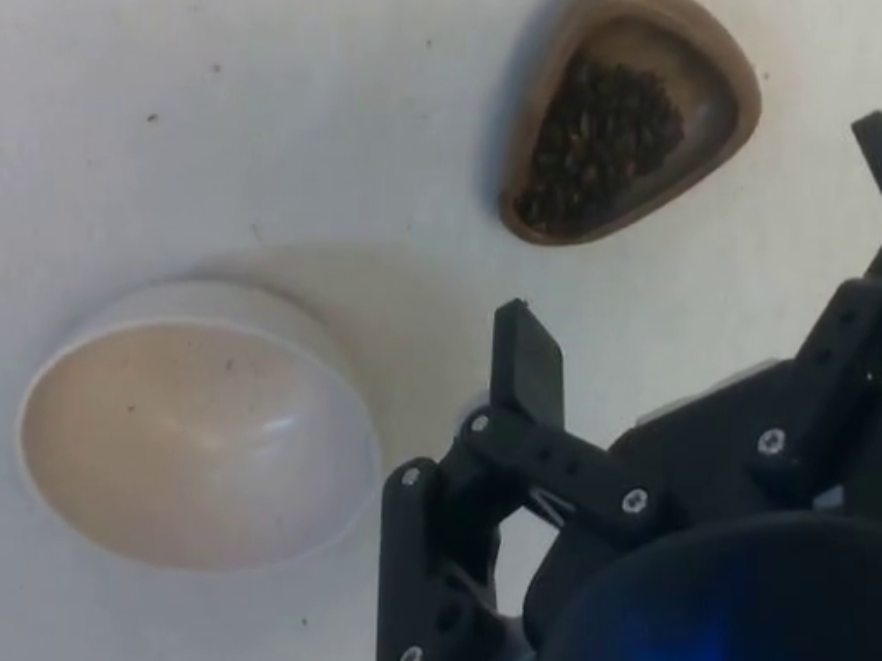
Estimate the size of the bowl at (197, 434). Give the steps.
True size ~ 11.7 cm
Edges: (29, 486), (349, 379)
Size in pixels = sqrt((349 - 29)**2 + (486 - 379)**2) = 337 px
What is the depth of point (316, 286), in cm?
38.9
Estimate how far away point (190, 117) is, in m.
0.345
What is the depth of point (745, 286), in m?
0.408
